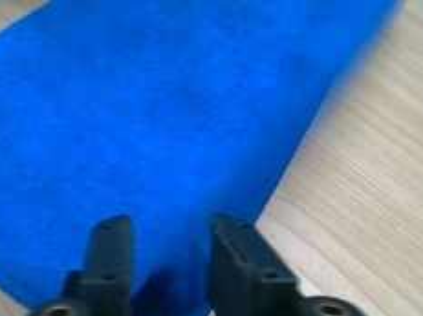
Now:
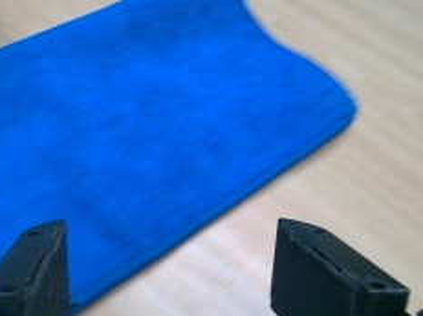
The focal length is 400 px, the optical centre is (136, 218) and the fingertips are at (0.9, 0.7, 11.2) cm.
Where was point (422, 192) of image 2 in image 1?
out of view
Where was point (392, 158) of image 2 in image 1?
[413, 110]
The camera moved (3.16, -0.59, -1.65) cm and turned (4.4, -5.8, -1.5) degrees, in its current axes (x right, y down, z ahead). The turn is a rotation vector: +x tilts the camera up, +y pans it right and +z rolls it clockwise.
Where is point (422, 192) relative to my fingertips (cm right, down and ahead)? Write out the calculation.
Match in image 1: out of view, so can't triangulate
Estimated depth ≈ 20.9 cm
Right of the camera ≈ 15.1 cm
Down from the camera ≈ -1.4 cm
From the fingertips = (right, down, depth) − fingertips = (15.1, -1.4, 20.9) − (0.9, 0.7, 11.2) = (14.2, -2.1, 9.7) cm
Between the fingers? no
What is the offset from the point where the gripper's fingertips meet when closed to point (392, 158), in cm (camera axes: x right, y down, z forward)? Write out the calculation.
Match in image 1: (413, 110)
Lens distortion: small
Corrected for the turn = (413, 110) rotated by (-4.4, 5.8, 1.5) degrees = (474, 143)
Disparity in x = 474 − 392 = 82 px
Pixels from centre = 474 − 136 = 338 px
Depth = (focal length × move right − pixels from centre × move ahead) / disparity = (400 × 3.16 − 338 × (-1.65)) / 82 = (1264 − (-557.7)) / 82 = 1821.7 / 82 = 22.2 cm
Right of the camera ≈ 14.4 cm
Down from the camera ≈ -3.4 cm
From the fingertips = (right, down, depth) − fingertips = (14.4, -3.4, 22.2) − (0.9, 0.7, 11.2) = (13.5, -4.1, 11.0) cm
Between the fingers? no
